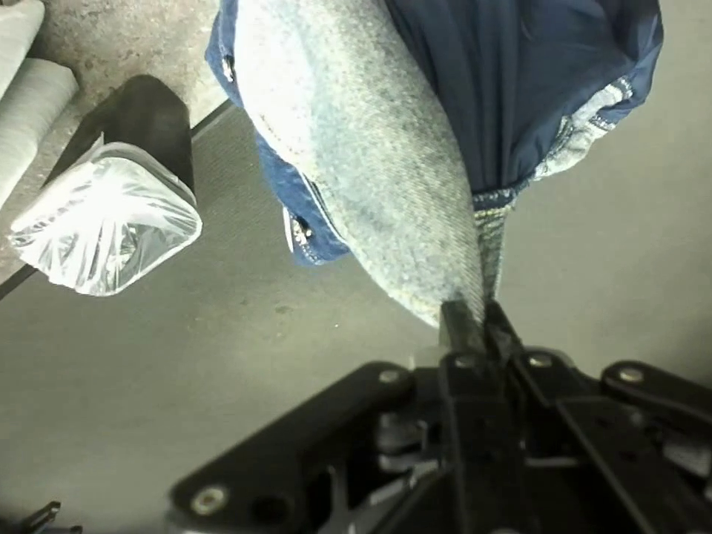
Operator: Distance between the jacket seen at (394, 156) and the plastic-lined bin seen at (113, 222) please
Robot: 1.31 metres.
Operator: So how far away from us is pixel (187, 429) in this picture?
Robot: 2.78 metres.
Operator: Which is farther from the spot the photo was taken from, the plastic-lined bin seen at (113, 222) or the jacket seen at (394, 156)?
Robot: The plastic-lined bin.
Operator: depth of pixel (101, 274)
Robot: 1.34 metres.
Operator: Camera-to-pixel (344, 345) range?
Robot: 2.50 metres.
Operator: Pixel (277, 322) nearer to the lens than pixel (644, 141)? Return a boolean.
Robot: False
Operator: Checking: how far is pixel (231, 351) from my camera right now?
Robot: 2.41 metres.
